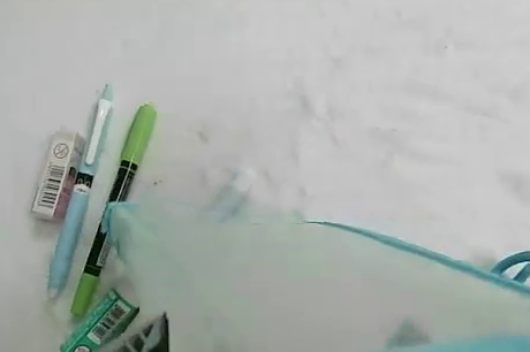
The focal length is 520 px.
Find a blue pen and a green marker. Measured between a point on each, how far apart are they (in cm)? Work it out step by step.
Blue pen: at (60, 266), depth: about 32.4 cm
Green marker: at (139, 134), depth: about 33.0 cm
Gap across the image: about 9.7 cm
Depth gap = 33.0 - 32.4 = 0.6 cm
Distance = sqrt(gap across the image^2 + depth gap^2) = sqrt(9.7^2 + 0.6^2) = 9.7 cm
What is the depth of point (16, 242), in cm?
33.9
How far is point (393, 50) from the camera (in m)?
0.319
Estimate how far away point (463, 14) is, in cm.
31.6
